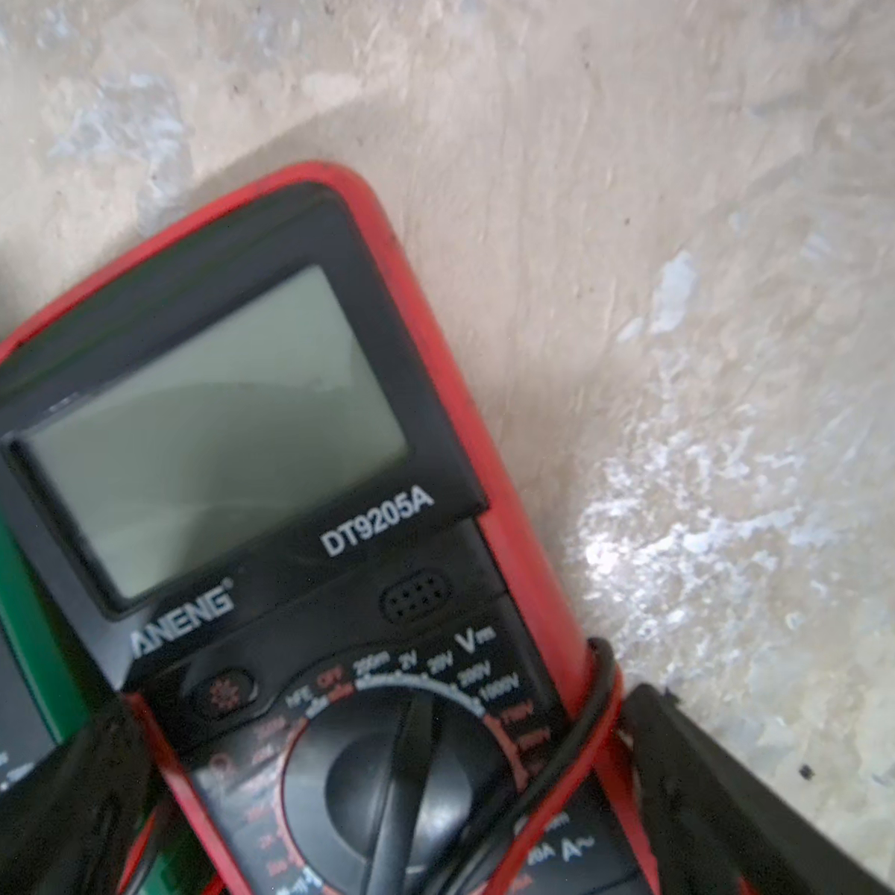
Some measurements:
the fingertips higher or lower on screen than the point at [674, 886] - higher
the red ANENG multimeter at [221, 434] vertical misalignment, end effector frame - 4.9 cm up
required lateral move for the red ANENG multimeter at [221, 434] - left
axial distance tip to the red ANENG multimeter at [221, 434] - 1.8 cm
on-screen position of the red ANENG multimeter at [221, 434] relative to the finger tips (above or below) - above
